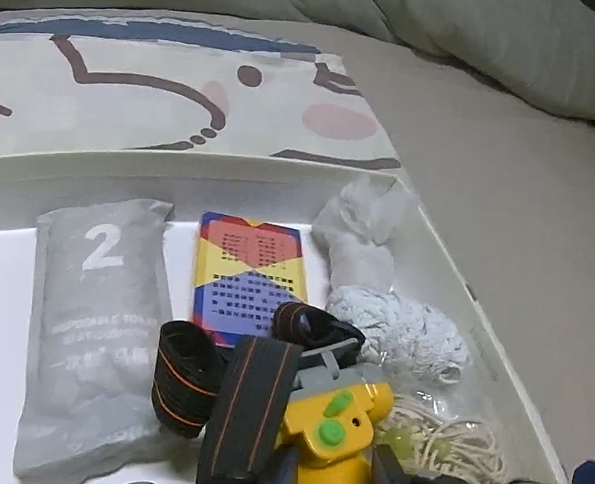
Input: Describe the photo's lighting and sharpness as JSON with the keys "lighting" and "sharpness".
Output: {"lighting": "dim indoor light", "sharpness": "slightly soft"}
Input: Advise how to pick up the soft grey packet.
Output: Grip it gently around the middle
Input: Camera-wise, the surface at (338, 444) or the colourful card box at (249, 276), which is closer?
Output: surface at (338, 444)
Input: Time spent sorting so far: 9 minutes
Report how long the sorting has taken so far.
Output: 9 minutes
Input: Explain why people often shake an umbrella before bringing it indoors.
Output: Shaking it removes rainwater so it drips less on the floor.
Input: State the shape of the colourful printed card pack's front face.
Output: Upright rectangle
